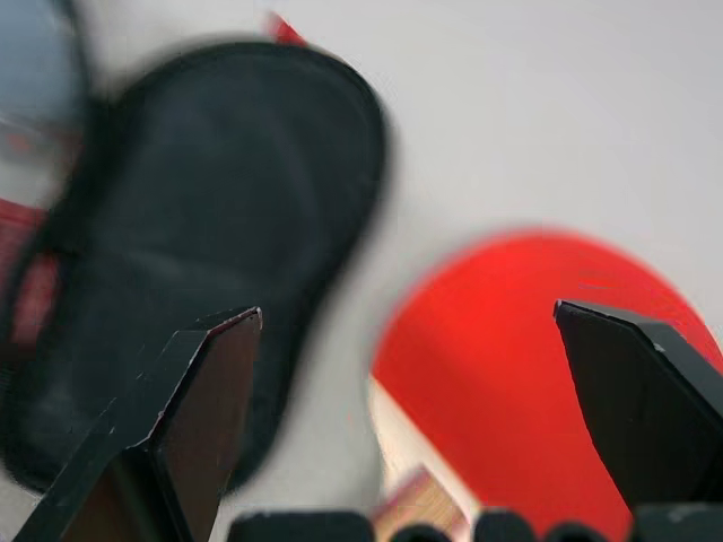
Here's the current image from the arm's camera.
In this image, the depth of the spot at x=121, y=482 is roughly 5.7 cm.
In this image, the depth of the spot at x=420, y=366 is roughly 22.3 cm.
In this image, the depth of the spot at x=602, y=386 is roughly 8.5 cm.
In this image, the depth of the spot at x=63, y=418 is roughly 20.4 cm.
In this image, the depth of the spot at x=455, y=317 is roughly 23.3 cm.
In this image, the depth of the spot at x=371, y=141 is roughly 26.5 cm.
